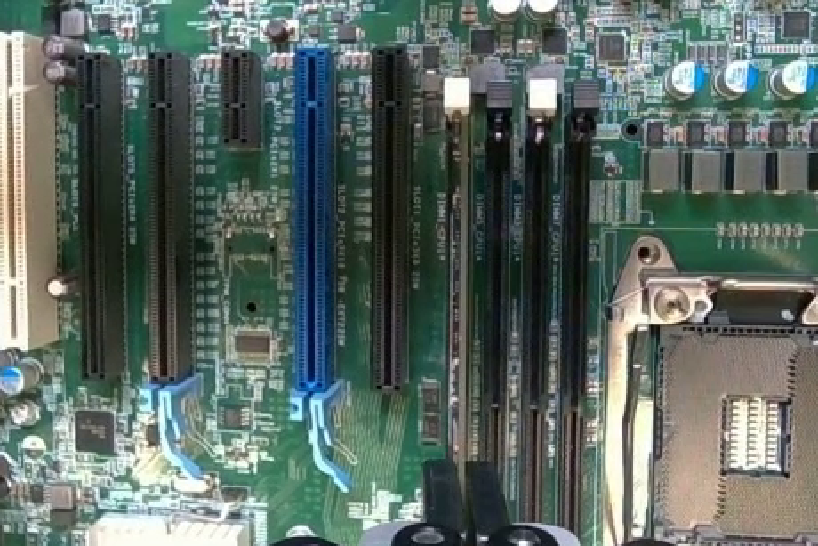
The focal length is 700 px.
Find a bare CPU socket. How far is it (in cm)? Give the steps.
Pixel: (754, 406)
Endpoints: (752, 543), (760, 330)
Size in pixels = sqrt((760 - 752)**2 + (543 - 330)**2) = 213 px
Real size ~ 5.6 cm
Distance from the camera = focal length * real size / size in pixels = 700 * 5.6 / 213 = 18.4 cm
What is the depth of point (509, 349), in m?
0.188
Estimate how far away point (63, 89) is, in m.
0.199
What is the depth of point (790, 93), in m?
0.172
